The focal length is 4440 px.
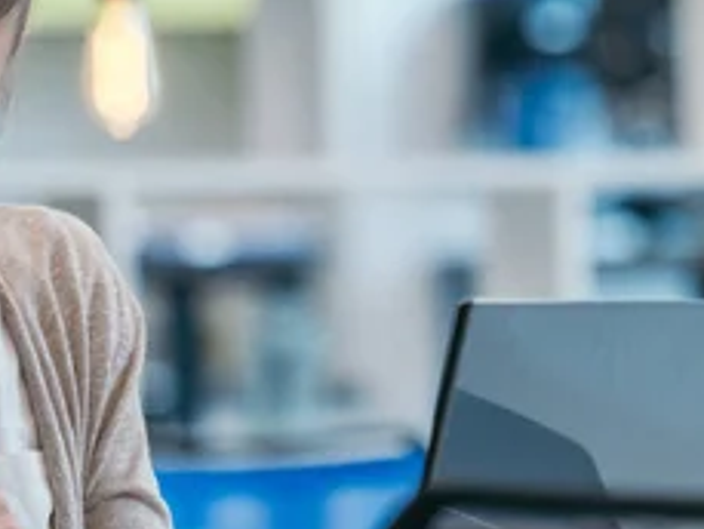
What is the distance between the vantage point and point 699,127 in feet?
28.0

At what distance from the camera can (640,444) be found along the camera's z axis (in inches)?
105

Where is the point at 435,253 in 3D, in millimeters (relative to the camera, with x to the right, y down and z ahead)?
(173, -22, 9230)

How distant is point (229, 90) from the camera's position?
11.3m

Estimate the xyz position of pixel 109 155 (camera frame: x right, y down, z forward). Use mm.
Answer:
(-611, -275, 11182)

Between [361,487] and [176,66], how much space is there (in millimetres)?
5900

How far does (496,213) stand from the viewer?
8485mm

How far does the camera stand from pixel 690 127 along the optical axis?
28.1 feet

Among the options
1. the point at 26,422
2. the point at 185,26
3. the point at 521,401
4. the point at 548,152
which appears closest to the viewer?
the point at 521,401

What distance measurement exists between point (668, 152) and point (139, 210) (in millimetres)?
1089

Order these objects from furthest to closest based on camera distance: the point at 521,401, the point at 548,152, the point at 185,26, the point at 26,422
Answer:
the point at 185,26 > the point at 548,152 > the point at 26,422 > the point at 521,401

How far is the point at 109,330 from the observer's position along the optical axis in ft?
11.0

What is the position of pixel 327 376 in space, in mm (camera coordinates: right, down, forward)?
(-49, 224, 8853)

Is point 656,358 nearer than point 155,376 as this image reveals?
Yes

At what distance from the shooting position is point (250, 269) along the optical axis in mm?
9553

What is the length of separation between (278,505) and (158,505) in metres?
2.15

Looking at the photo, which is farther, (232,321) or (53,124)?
(53,124)

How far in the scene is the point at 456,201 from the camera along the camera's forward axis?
956cm

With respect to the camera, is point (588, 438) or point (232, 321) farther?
point (232, 321)

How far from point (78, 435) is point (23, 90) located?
7.96 metres

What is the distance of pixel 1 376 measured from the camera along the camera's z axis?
128 inches

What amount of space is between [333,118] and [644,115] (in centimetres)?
129

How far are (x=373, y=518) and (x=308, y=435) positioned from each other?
8.75 ft
